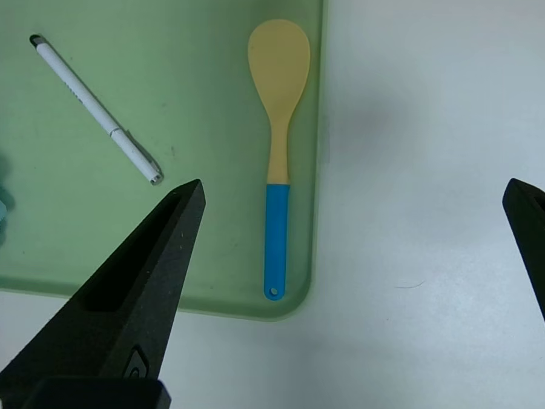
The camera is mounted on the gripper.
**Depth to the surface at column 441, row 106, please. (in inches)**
9.7 inches

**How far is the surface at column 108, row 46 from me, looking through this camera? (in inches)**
11.7 inches

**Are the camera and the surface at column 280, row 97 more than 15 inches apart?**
No

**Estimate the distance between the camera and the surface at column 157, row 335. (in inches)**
3.7 inches

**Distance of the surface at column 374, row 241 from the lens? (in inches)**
10.4 inches

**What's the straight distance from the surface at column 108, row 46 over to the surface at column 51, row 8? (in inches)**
2.0 inches

